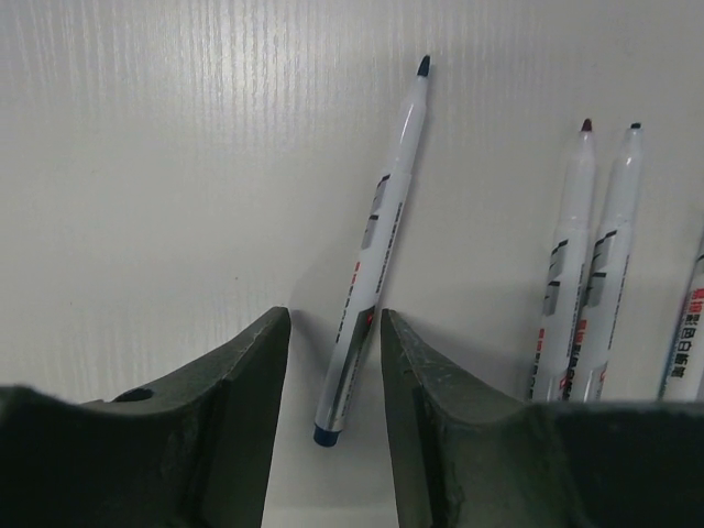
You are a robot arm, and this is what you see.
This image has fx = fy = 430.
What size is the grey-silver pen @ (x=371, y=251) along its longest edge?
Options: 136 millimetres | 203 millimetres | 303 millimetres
136 millimetres
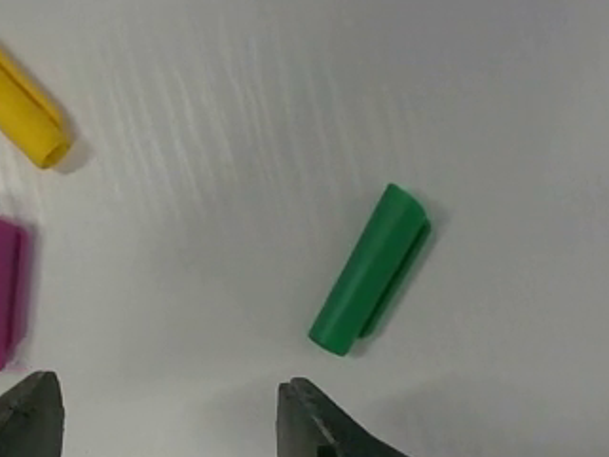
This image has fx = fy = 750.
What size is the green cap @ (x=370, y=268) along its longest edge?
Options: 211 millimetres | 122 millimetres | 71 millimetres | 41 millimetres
41 millimetres
